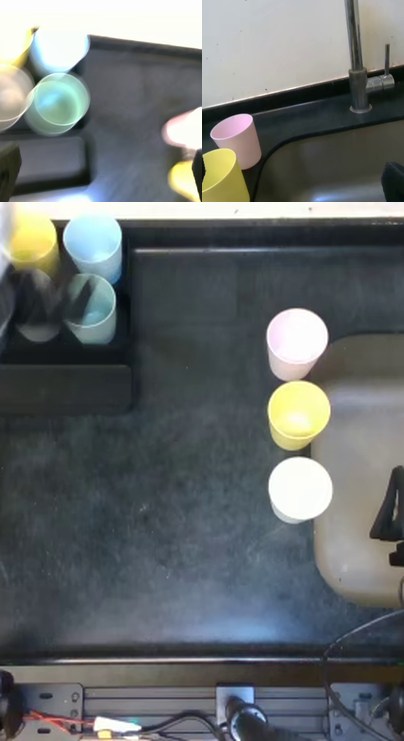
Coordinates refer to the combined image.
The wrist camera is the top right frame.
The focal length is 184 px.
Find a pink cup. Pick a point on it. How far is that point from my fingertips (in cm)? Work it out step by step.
Where the fingertips would meet: at (293, 167), depth ≈ 9.7 cm
Pink cup: at (236, 137), depth ≈ 31.3 cm
Ahead = object depth - fingertip depth = 31.3 - 9.7 = 21.6 cm
Right of the fingertips ≈ -9.8 cm
Down from the fingertips ≈ 2.5 cm
Distance = sqrt(ahead^2 + right^2 + down^2) = sqrt(21.6^2 + (-9.8)^2 + 2.5^2) = 23.9 cm
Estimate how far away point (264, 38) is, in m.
0.467
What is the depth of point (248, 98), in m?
0.530
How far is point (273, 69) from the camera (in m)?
0.500
